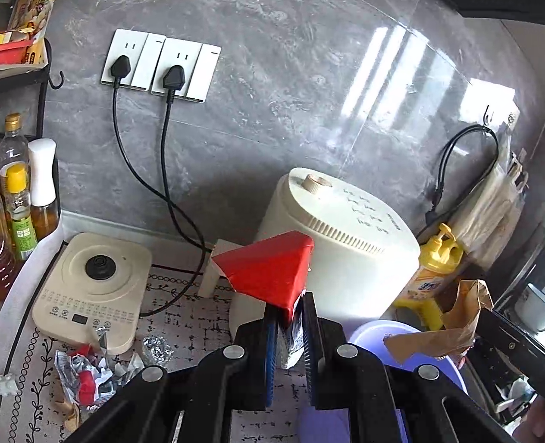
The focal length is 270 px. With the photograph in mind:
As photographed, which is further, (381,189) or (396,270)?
(381,189)

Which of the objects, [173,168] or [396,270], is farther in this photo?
[173,168]

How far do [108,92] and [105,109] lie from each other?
2.9cm

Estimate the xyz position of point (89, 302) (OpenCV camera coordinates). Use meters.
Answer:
(-0.274, 0.115, 0.313)

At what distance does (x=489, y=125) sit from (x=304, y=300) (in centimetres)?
64.7

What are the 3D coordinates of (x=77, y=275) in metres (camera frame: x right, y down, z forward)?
(-0.317, 0.082, 0.339)

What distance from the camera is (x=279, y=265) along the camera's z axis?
110 millimetres

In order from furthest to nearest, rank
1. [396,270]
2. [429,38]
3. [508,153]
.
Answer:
[508,153], [429,38], [396,270]

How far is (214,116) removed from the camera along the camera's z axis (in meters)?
0.38

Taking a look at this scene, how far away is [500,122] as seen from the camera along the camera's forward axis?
1.420ft

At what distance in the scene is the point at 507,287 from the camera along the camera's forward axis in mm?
517

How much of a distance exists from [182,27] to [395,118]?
38.7 centimetres

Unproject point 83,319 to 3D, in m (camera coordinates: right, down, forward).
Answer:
(-0.269, 0.133, 0.286)

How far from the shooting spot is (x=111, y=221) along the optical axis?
0.44 m

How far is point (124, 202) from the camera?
1.398ft

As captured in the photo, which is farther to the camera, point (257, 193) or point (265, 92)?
point (257, 193)

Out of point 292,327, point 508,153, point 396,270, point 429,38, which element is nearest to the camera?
point 292,327

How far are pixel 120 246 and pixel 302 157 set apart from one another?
0.36 metres

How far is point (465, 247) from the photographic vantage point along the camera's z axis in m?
0.52

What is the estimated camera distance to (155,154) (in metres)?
0.39

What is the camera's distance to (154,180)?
0.42m

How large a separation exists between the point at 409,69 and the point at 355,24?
0.13 m

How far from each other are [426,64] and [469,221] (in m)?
0.36
